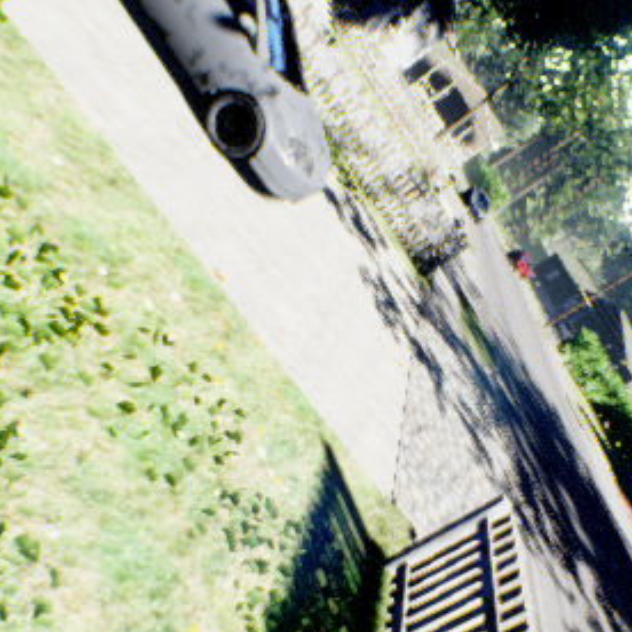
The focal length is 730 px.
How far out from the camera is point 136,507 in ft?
13.5

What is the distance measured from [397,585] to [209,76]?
20.8 feet

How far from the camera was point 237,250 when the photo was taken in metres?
7.99

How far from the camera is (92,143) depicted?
662 cm

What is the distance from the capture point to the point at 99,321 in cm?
500

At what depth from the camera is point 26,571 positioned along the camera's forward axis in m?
3.25

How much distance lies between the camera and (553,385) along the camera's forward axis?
33.6 meters

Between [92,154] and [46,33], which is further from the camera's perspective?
[46,33]

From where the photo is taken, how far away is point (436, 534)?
5992 mm

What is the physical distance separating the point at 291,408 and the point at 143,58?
4.73 metres

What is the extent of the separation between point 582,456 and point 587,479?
3180 millimetres

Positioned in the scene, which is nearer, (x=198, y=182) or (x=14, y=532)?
(x=14, y=532)

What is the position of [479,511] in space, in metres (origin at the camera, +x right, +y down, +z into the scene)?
(1.38, 1.65, 5.85)

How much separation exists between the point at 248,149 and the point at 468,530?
544cm

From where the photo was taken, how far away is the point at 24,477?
3.60 m

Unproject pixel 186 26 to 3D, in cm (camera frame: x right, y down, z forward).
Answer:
(-141, -319, 929)

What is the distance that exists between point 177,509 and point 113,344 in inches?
47.5

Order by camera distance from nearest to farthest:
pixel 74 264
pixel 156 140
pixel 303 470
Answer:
pixel 74 264
pixel 303 470
pixel 156 140

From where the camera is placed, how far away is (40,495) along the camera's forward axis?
360 cm

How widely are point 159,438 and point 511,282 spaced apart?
49953mm

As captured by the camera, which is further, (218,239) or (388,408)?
(388,408)

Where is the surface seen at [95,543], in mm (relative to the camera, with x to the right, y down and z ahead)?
(-1100, 1166, 3678)

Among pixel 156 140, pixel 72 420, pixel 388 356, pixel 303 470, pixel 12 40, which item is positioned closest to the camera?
pixel 72 420
